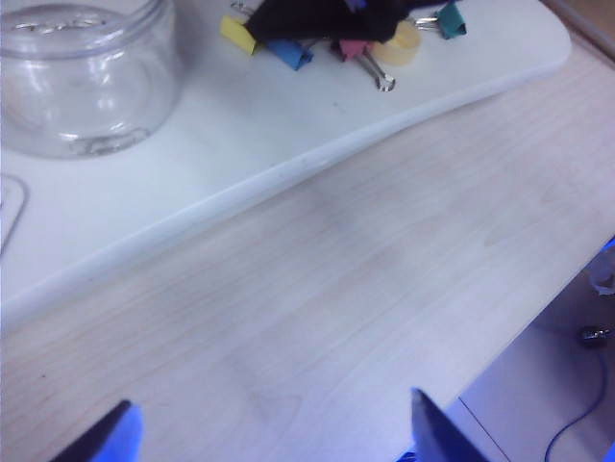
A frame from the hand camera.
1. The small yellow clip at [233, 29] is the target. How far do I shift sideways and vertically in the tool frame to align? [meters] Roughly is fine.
Move the gripper 0.04 m left and 0.06 m up.
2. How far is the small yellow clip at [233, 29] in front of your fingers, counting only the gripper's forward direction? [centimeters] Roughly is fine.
23 cm along the approach axis.
